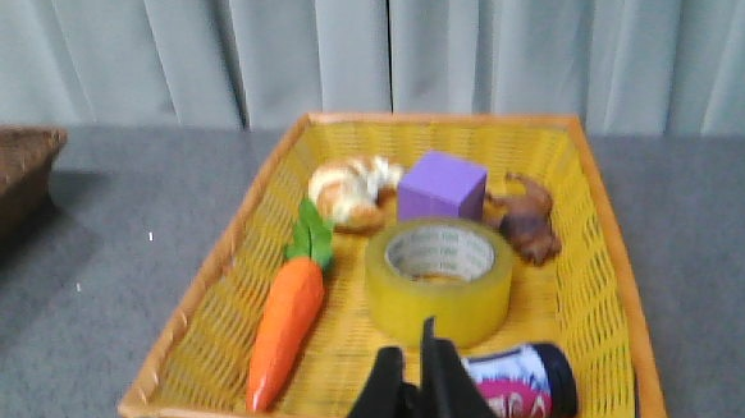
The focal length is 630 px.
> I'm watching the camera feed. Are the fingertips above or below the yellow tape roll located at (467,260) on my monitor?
below
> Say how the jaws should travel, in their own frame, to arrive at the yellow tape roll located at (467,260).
right by 0.044 meters; down by 0.137 meters; forward by 0.365 meters
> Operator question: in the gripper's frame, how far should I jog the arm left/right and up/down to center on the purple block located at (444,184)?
right by 0.027 meters; down by 0.088 meters
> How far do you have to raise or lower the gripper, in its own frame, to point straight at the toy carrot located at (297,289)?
down by 0.139 meters
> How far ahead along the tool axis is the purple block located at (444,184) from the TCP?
roughly 0.412 meters
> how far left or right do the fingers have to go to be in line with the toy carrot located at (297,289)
left by 0.085 meters
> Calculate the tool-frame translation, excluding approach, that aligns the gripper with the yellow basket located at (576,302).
right by 0.121 meters; down by 0.149 meters
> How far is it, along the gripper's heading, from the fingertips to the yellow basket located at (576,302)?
roughly 0.317 meters
